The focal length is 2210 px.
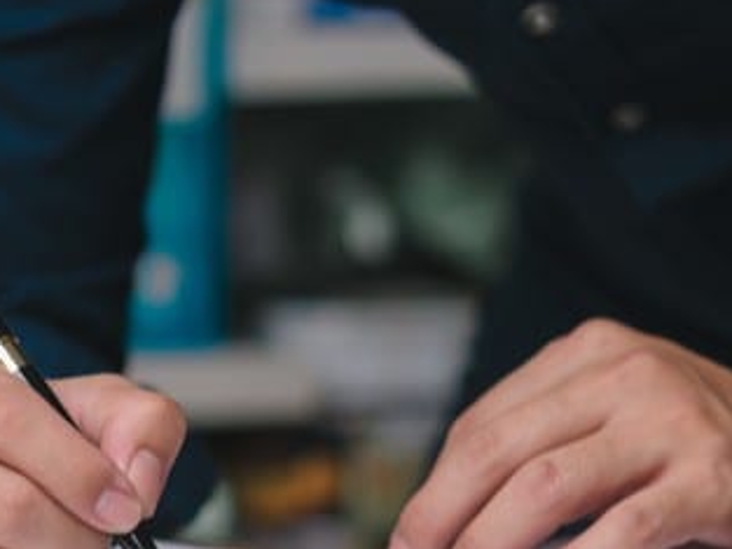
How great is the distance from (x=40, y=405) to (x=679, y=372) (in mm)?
256

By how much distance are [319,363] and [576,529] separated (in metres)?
1.13

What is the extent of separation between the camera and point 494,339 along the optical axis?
142 centimetres

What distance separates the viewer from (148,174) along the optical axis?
3.87ft

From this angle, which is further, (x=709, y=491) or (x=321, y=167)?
(x=321, y=167)

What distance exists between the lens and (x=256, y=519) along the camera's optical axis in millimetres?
2067

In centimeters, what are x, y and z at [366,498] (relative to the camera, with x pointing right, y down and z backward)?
(0, 21, -208)

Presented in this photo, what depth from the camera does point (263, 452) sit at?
209 cm

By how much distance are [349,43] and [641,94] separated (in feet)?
3.24

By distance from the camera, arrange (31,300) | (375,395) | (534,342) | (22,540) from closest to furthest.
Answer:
(22,540) → (31,300) → (534,342) → (375,395)

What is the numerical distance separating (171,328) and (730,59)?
1.01 metres

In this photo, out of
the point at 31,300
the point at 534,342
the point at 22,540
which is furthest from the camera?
the point at 534,342

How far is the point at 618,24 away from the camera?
3.46ft

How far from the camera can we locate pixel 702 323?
1250 mm

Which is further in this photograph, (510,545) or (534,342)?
(534,342)

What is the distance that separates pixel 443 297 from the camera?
7.16ft

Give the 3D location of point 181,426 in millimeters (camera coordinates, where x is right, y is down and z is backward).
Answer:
(-65, 54, -778)

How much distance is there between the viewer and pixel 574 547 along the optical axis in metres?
0.79

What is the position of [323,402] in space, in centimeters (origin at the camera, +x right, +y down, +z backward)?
(-4, 12, -203)

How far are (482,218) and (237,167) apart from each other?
0.26 metres

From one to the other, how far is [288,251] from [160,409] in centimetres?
150

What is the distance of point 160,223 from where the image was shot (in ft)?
6.62
